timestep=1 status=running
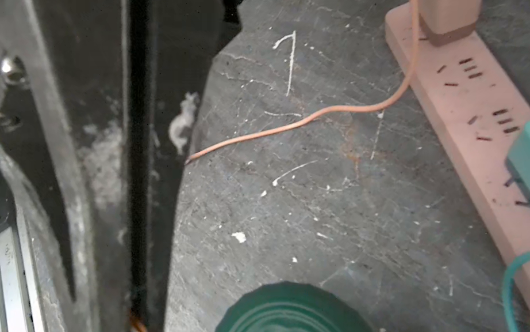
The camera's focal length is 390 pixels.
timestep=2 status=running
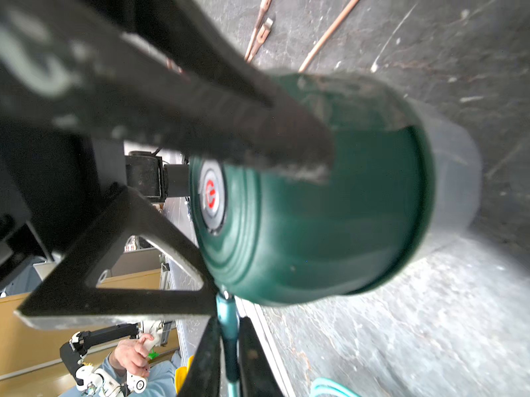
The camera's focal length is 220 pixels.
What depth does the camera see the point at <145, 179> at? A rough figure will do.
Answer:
~369 mm
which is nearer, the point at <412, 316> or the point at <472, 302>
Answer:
the point at <472, 302>
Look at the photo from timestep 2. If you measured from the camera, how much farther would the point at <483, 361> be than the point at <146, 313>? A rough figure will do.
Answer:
~32 mm
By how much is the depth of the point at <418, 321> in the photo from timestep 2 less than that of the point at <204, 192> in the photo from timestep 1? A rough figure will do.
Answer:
205 mm
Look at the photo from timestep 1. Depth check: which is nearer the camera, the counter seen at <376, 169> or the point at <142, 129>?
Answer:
the point at <142, 129>
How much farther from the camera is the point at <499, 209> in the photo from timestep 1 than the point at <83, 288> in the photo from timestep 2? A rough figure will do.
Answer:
186 mm
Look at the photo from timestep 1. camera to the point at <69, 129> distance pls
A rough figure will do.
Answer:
~70 mm
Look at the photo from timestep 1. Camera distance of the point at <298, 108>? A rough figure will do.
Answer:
~357 mm
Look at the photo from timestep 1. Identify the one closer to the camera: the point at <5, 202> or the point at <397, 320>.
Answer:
the point at <397, 320>
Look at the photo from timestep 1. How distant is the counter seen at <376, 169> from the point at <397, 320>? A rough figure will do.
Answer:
~99 mm
